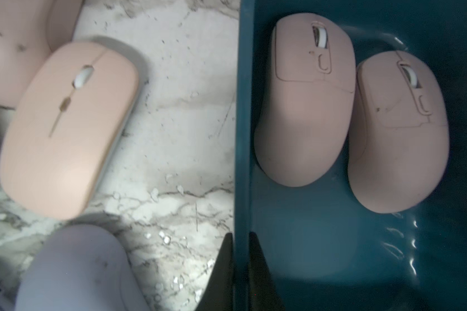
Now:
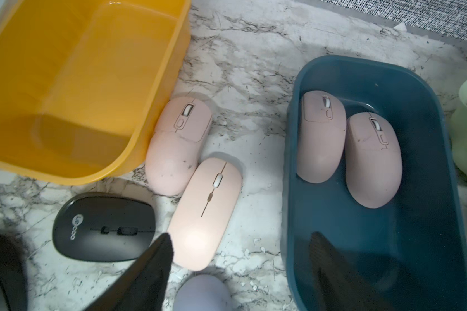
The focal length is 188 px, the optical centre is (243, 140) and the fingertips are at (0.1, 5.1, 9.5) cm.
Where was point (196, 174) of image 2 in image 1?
[46, 65]
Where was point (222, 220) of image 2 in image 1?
[94, 144]
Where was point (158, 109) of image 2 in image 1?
out of view
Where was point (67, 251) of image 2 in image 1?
out of view
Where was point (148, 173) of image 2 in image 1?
out of view
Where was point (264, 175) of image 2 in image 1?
[185, 77]
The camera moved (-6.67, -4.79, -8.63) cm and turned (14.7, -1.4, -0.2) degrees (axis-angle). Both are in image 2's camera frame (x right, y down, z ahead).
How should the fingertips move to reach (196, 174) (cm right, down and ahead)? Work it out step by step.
In image 1: (46, 65)
Lens distortion: small
With the camera's turn undone = (46, 65) rotated by (-14.7, 1.4, 0.2) degrees = (68, 117)
Parallax in x = 68 − 196 = -128 px
Pixels from centre = 68 − 243 = -175 px
Depth = (focal length × move right − pixels from centre × move ahead) / parallax = (188 × (-6.67) − (-175) × (-8.63)) / (-128) = (-1253.96 − 1510.25) / (-128) = -2764.21 / (-128) = 21.6 cm
Right of the camera ≈ -5.4 cm
Down from the camera ≈ 3.6 cm
Offset = (right, down, depth) − fingertips = (-5.4, 3.6, 21.6) − (0.1, 5.1, 9.5) = (-5.5, -1.5, 12.1) cm
Between the fingers? no
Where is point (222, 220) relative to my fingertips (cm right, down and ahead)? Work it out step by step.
In image 1: (94, 144)
Lens distortion: small
With the camera's turn undone = (94, 144) rotated by (-14.7, 1.4, 0.2) degrees = (96, 193)
Parallax in x = 96 − 222 = -126 px
Pixels from centre = 96 − 243 = -147 px
Depth = (focal length × move right − pixels from centre × move ahead) / parallax = (188 × (-6.67) − (-147) × (-8.63)) / (-126) = (-1253.96 − 1268.61) / (-126) = -2522.57 / (-126) = 20.0 cm
Right of the camera ≈ -2.3 cm
Down from the camera ≈ 8.0 cm
Offset = (right, down, depth) − fingertips = (-2.3, 8.0, 20.0) − (0.1, 5.1, 9.5) = (-2.4, 2.9, 10.5) cm
Between the fingers? no
